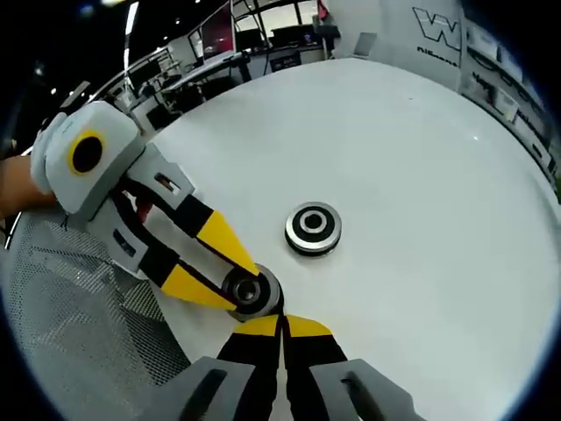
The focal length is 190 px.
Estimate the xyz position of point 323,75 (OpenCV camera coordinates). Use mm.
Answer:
(122, -447, 419)

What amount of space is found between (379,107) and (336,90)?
119 mm

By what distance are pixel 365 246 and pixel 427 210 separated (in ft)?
0.274

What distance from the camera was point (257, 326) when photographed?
0.084 m

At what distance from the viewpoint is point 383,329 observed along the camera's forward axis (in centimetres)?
10.1

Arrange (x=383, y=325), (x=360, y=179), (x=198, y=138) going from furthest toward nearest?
(x=198, y=138) → (x=360, y=179) → (x=383, y=325)

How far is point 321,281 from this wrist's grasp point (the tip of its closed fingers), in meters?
0.031

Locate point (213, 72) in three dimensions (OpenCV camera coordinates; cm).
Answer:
(-23.5, -51.3, 43.9)

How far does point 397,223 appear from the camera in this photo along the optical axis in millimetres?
142

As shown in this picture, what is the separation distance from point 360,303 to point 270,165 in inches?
6.64

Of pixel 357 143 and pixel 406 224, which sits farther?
pixel 357 143

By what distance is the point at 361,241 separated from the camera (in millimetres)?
140

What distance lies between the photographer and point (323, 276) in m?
0.131

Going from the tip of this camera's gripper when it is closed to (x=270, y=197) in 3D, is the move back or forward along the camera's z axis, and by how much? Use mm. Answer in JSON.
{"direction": "forward", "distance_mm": 54}

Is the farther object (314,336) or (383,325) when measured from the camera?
(383,325)

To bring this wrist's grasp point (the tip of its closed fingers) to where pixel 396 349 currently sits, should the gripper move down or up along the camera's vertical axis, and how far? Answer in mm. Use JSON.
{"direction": "down", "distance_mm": 27}

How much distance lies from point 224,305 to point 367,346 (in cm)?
10.0

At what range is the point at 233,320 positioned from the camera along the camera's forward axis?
0.404 feet

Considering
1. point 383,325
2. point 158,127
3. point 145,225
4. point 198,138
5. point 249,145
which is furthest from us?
point 158,127

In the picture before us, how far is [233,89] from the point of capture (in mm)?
454

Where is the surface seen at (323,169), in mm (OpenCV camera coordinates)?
(43, -58, 189)

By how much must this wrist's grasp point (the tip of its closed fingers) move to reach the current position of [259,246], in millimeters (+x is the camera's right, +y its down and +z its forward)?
(-23, -42, 28)

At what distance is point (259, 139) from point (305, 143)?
0.068 metres

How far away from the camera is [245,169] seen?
210 mm

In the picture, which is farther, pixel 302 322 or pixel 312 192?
pixel 312 192

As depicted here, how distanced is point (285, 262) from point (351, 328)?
0.071 metres

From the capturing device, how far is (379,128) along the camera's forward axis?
0.222m
